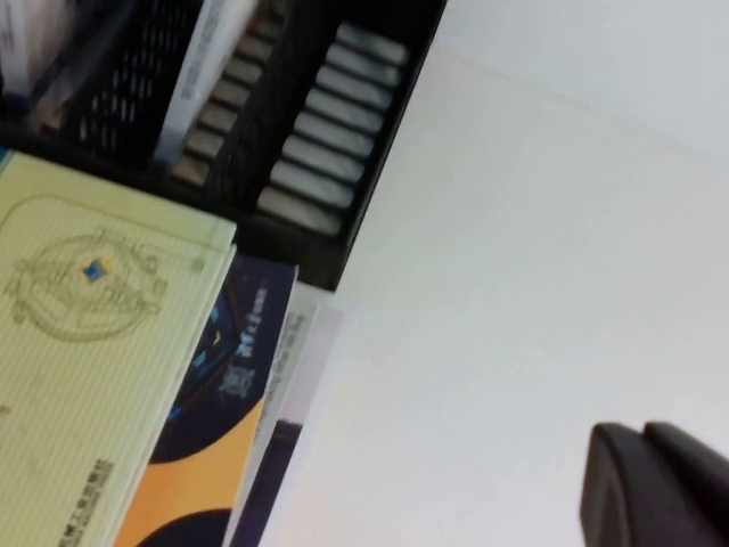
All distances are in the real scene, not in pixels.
Compute the norm of the vector from pixel (523, 462) to pixel (395, 65). Answer: 318 millimeters
What's the camera depth reading for pixel (654, 80)? Answer: 534 millimeters
How far off is pixel (654, 80) from pixel (340, 194)? Answer: 261 millimeters
Estimate the distance from the camera to pixel (340, 194). Answer: 487 millimeters
Range to pixel (395, 65)? Answer: 552 millimeters
